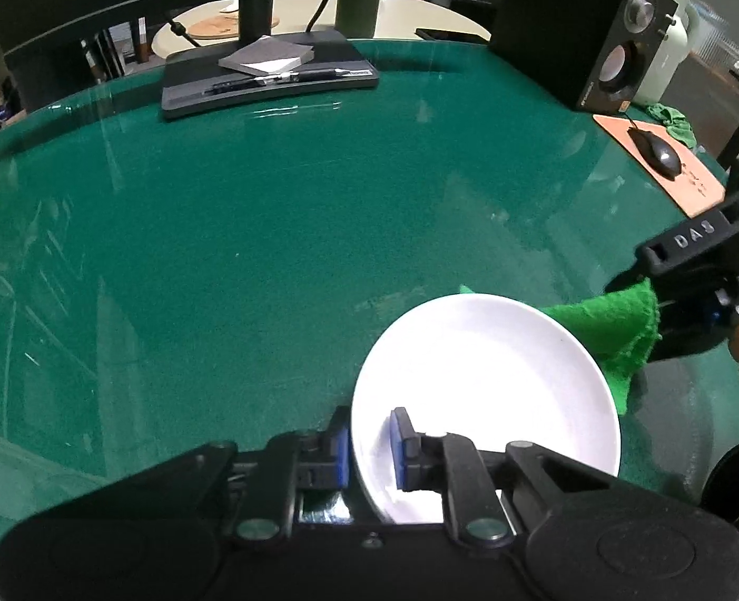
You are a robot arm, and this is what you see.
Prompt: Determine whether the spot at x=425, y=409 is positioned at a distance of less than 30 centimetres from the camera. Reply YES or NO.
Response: YES

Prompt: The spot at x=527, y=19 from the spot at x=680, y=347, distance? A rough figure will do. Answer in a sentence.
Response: The distance of the spot at x=527, y=19 from the spot at x=680, y=347 is about 49 centimetres.

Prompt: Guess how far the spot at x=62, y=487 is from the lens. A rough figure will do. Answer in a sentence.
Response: The range from the camera to the spot at x=62, y=487 is 13 centimetres.

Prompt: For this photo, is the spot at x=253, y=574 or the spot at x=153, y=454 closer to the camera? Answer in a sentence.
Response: Of the spot at x=253, y=574 and the spot at x=153, y=454, the camera is closer to the spot at x=253, y=574.

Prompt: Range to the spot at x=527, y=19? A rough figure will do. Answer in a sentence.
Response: The spot at x=527, y=19 sits 41 centimetres from the camera.

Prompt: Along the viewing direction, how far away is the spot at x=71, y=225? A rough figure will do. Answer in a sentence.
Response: The estimated depth of the spot at x=71, y=225 from the camera is 22 centimetres.

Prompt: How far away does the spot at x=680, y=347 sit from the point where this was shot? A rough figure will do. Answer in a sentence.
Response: The camera's distance to the spot at x=680, y=347 comes out to 17 centimetres.

